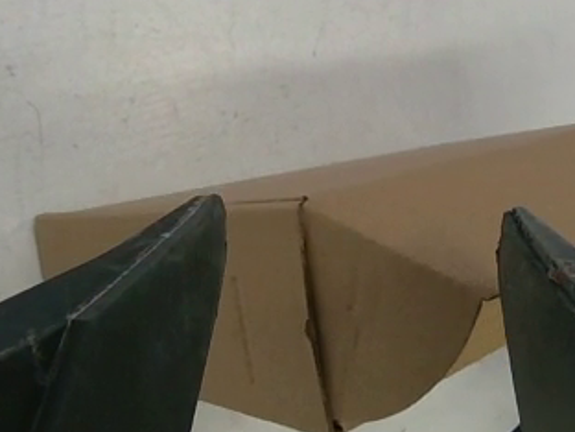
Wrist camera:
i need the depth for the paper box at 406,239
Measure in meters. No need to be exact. 0.17
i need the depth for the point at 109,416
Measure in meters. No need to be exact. 0.10
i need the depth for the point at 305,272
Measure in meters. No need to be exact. 0.18
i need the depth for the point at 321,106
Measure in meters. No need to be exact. 0.43
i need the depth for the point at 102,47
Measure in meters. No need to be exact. 0.35
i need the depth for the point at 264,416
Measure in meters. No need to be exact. 0.21
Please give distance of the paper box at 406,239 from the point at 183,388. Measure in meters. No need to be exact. 0.07
